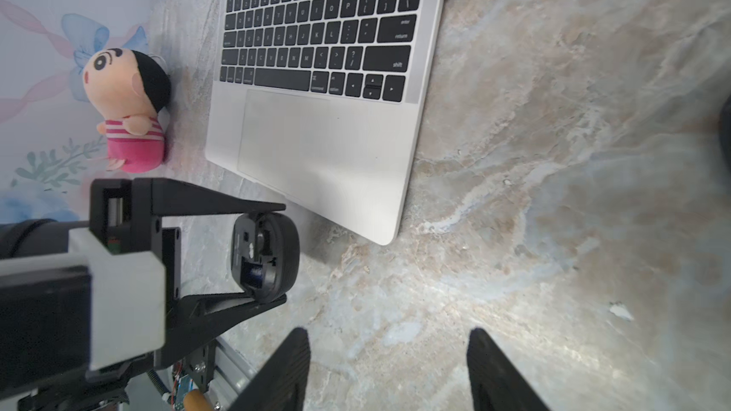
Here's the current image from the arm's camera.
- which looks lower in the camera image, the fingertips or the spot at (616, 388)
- the spot at (616, 388)
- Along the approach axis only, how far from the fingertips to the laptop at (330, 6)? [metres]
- roughly 0.216 m
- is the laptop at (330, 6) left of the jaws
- yep
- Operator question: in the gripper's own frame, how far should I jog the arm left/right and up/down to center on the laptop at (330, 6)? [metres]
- 0.054 m to the left, 0.103 m up
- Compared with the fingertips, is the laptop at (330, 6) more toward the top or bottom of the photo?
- top
